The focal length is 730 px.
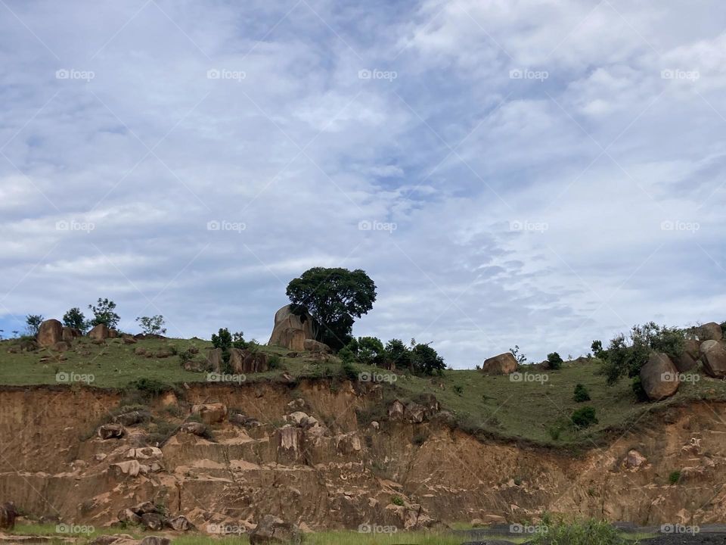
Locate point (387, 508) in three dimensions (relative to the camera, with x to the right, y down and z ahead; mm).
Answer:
(1362, 13055, 40719)

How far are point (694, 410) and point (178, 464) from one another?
31.9m

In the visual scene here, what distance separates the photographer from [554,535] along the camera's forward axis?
866 inches

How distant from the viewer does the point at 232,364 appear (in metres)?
48.3

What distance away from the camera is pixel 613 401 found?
2104 inches

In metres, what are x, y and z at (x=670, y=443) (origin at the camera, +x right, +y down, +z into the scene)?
(19.27, 10.69, 46.06)

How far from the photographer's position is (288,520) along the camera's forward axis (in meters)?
38.3

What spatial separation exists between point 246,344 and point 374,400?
1005 centimetres

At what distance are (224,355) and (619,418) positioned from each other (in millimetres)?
26614

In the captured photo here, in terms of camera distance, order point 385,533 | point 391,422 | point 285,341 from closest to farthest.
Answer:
point 385,533 < point 391,422 < point 285,341

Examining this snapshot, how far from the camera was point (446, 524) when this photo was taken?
40781mm

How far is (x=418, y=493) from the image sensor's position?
43938mm

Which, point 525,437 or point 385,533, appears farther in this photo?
point 525,437

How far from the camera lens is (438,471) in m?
45.4

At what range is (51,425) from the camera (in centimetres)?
4175

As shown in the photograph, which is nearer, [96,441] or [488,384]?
[96,441]

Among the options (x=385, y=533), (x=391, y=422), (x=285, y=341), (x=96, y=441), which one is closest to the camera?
(x=385, y=533)

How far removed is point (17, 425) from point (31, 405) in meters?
1.36

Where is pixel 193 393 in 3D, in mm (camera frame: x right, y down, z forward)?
(-10434, 7413, 45156)

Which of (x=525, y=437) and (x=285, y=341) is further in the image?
(x=285, y=341)

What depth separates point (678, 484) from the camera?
1721 inches

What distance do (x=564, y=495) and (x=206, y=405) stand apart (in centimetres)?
2253

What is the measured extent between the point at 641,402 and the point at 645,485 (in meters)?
7.75
